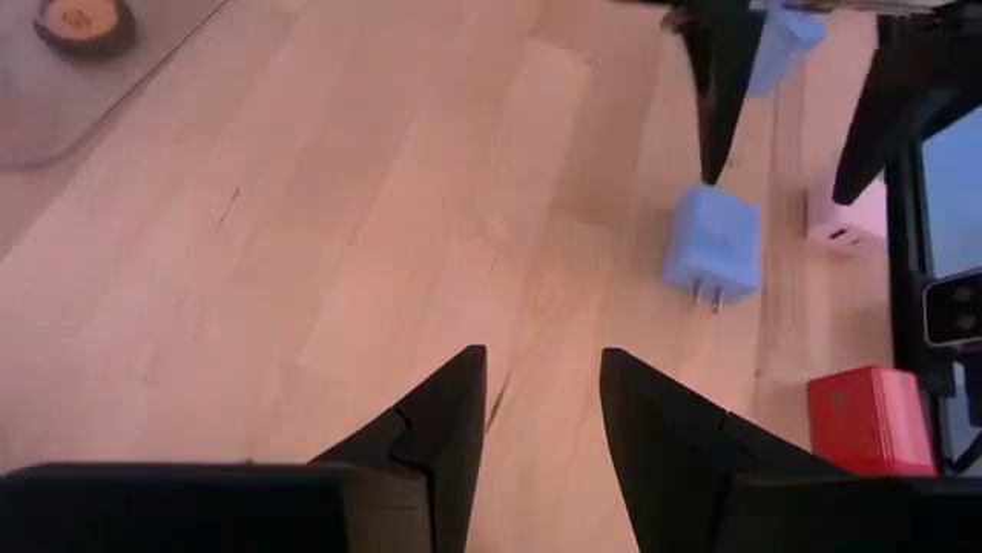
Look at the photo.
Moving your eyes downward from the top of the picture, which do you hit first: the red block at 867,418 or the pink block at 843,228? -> The pink block.
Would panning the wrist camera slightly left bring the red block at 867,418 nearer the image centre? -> No.
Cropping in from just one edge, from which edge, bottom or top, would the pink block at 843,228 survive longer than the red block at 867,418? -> Bottom.
